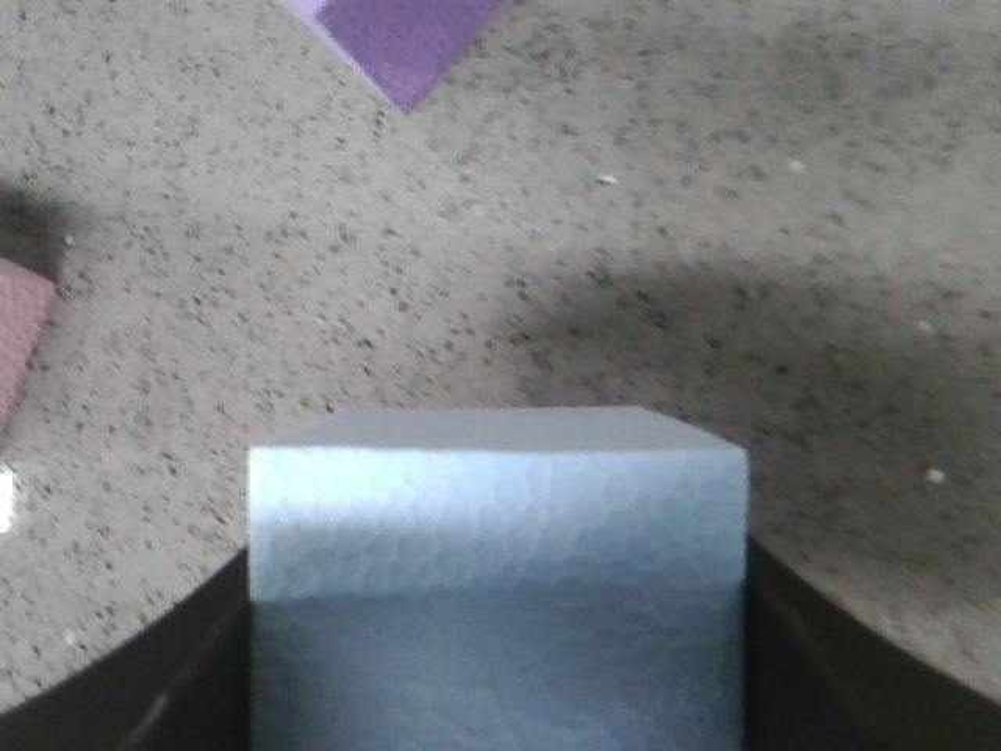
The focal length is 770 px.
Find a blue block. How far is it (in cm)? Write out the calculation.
Position in the image: (477, 579)
Opposite edges: (251, 579), (743, 579)
Apparent size = 743 − 251 = 492 px
True size ≈ 5.8 cm
Distance from the camera = focal length × true size ÷ apparent size = 770 × 5.8 ÷ 492 = 9.1 cm
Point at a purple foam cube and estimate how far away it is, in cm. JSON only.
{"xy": [401, 43], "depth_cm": 18.7}
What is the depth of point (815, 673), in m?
0.074
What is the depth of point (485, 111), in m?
0.211
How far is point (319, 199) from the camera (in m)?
0.219
